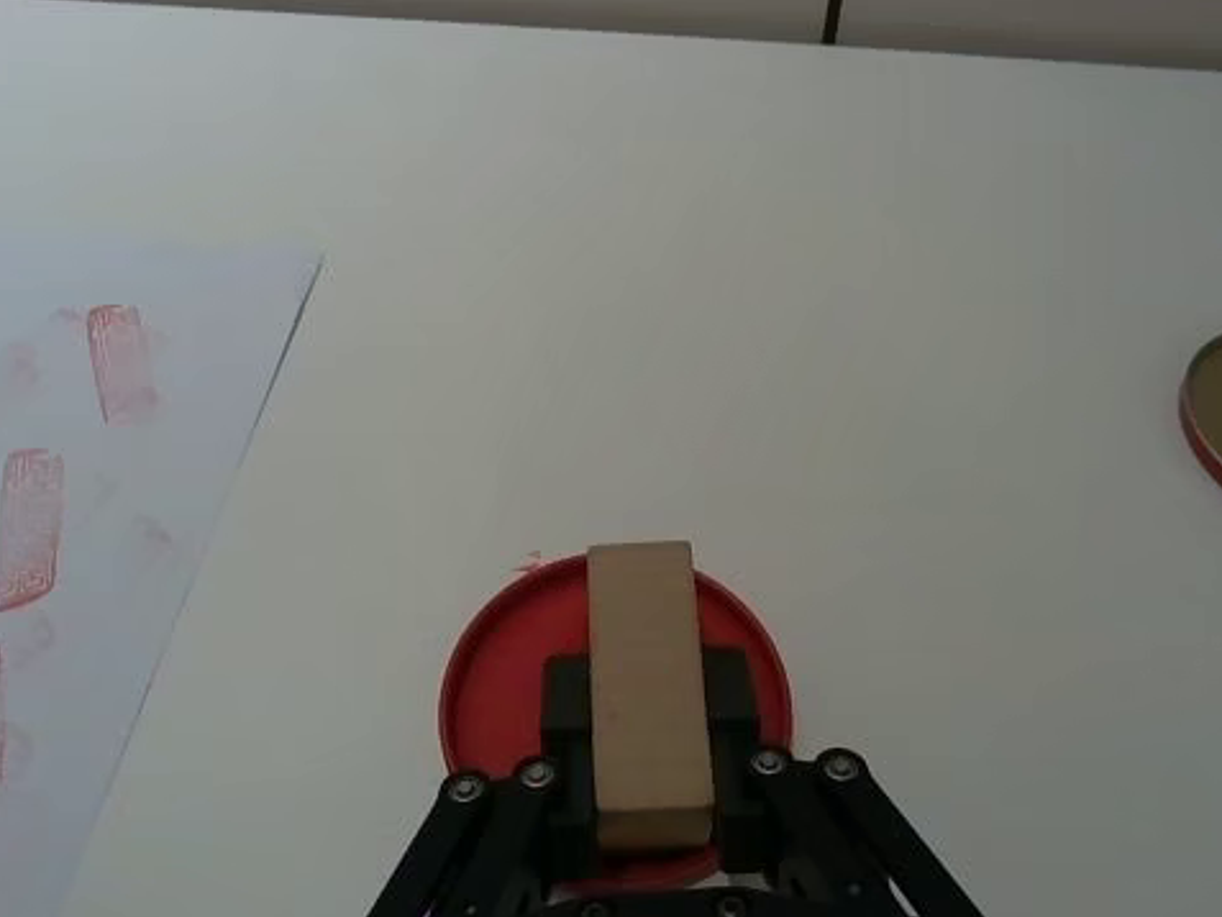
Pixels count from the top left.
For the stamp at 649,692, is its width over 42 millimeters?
no

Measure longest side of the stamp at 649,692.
about 49 millimeters

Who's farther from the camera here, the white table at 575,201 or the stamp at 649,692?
the white table

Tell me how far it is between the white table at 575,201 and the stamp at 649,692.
about 158 millimeters

